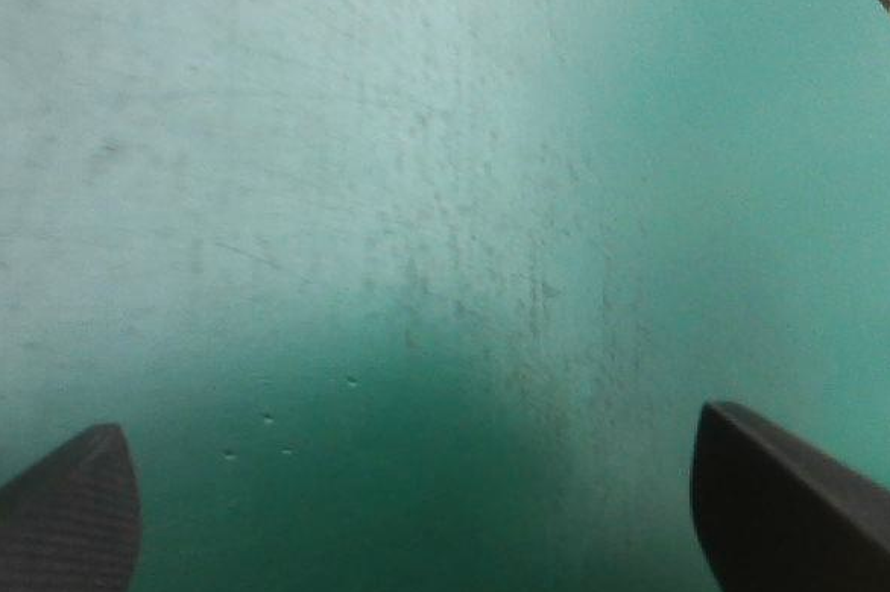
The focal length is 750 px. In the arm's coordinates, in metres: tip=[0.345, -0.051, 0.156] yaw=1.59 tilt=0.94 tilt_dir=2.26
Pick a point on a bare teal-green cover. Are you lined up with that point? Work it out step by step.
Bare teal-green cover: pixel (381, 173)
Spot straight below the gripper: (155, 452)
Offset right in the picture ≈ 0.079 m
Offset up in the picture ≈ 0.084 m
Picture right, in the arm's axes = (cos(yaw), sin(yaw)) = (cos(1.59), sin(1.59)) = (-0.019, 1.000)
Picture up, in the arm's axes = (-sin(yaw), cos(yaw)) = (-1.000, -0.019)
Move = offset right * picture right + offset up * picture up = 0.079 * (-0.019, 1.000) + 0.084 * (-1.000, -0.019) = (-0.086, 0.077) m
New position = tip + move = (0.345, -0.051) + (-0.086, 0.077) = (0.259, 0.026) m
Distance to move = sqrt((-0.086)^2 + 0.077^2) = 0.115 m
Lined up (within 0.02 m)? 0.115 >= 0.02, so no
